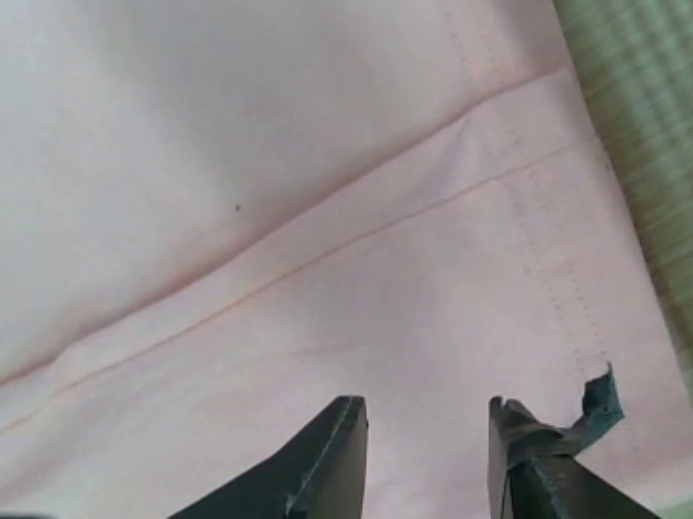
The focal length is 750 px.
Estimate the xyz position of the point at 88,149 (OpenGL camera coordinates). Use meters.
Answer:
(-0.066, 0.028, -0.207)

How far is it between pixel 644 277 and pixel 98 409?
16.1 centimetres

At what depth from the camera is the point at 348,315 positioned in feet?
0.68

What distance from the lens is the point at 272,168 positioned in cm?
19.9

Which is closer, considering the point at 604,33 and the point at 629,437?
the point at 604,33

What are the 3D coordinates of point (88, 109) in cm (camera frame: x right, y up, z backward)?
(-6.5, 3.8, -20.4)

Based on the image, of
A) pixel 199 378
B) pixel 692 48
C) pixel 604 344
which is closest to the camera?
pixel 692 48

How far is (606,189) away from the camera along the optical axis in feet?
0.60

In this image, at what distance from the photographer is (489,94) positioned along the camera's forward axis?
0.604 ft

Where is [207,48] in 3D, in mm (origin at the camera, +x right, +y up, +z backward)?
(-34, 52, -195)

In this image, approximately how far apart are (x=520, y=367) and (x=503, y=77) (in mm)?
76

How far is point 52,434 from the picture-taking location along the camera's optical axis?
0.764 feet

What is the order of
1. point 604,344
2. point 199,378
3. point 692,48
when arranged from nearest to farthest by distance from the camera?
point 692,48
point 604,344
point 199,378

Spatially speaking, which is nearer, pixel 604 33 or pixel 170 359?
pixel 604 33

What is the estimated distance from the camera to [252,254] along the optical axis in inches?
8.13

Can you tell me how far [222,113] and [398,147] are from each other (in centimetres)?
4.5

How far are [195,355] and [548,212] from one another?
0.11 meters

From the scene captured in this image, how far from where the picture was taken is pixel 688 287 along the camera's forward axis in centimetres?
18.6

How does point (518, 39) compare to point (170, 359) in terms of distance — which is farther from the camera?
point (170, 359)

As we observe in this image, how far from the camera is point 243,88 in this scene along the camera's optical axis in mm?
195

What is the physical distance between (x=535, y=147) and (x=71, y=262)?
129mm

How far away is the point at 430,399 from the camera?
0.21 meters
